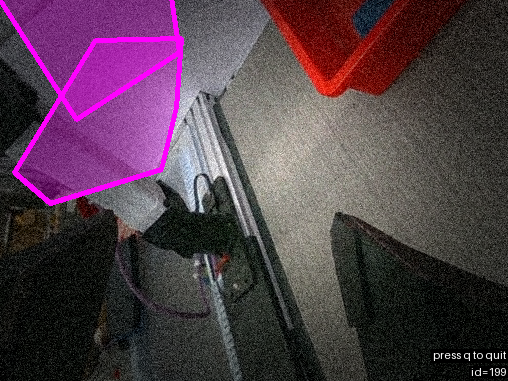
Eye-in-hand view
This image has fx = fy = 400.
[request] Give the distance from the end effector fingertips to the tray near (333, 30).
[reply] Approx. 0.422 meters
